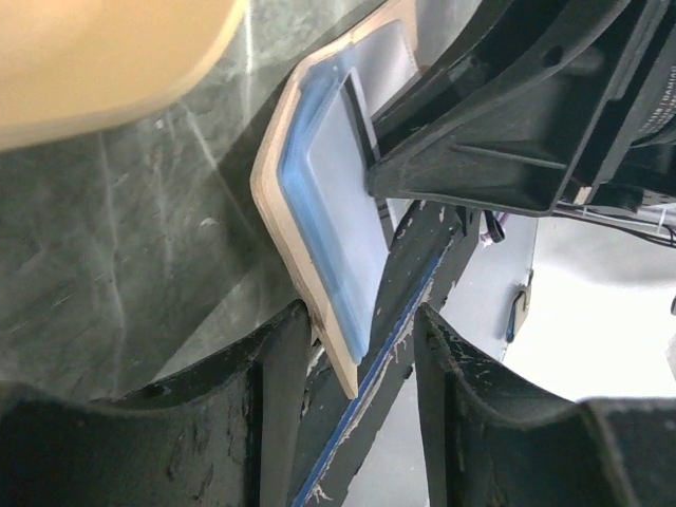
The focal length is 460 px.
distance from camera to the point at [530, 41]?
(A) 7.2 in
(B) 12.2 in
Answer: A
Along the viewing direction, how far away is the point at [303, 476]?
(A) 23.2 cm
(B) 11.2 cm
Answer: A
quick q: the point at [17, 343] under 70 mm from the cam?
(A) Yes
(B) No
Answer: B
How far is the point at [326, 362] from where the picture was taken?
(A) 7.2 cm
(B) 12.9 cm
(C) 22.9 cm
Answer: C
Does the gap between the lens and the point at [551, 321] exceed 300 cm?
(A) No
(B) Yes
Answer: A
